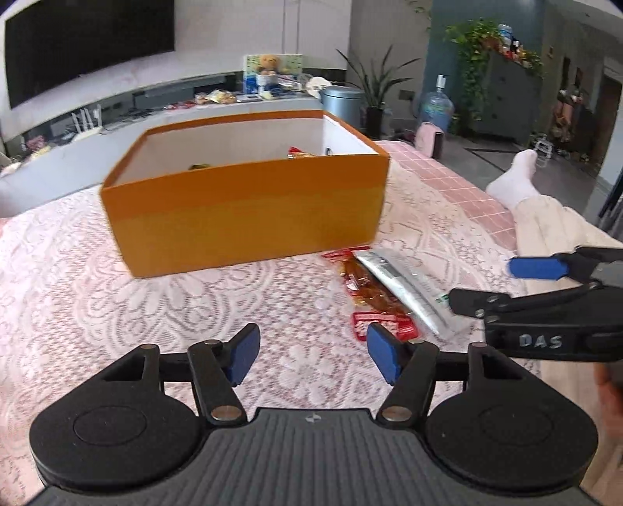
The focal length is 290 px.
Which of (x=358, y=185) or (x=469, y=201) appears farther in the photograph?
(x=469, y=201)

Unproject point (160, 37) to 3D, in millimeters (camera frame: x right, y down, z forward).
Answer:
(-858, -1254, 1085)

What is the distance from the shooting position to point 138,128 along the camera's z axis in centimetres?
127.7

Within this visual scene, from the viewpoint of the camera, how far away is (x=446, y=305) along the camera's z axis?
0.862ft

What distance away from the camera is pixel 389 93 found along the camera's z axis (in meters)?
2.00

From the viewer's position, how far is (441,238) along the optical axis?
366mm

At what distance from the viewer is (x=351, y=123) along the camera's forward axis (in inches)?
62.16

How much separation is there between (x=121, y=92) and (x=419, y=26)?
2218mm

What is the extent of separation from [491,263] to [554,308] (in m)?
0.27

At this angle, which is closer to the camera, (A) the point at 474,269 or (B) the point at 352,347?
(B) the point at 352,347

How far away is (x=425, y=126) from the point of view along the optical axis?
1617 millimetres

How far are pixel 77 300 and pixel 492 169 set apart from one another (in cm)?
232.7

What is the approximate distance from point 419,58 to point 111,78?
2229mm

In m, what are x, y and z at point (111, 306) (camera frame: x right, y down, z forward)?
(-0.214, 0.048, 0.251)

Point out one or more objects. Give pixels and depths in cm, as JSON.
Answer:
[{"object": "white sachet", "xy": [409, 287], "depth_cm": 26.7}, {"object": "orange box", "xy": [240, 218], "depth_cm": 27.0}, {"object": "red-and-amber snack pack", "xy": [373, 296], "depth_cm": 26.5}]

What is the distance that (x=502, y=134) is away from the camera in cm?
232.3

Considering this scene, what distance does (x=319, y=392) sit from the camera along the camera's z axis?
20.7cm

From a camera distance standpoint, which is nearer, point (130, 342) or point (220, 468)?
point (220, 468)
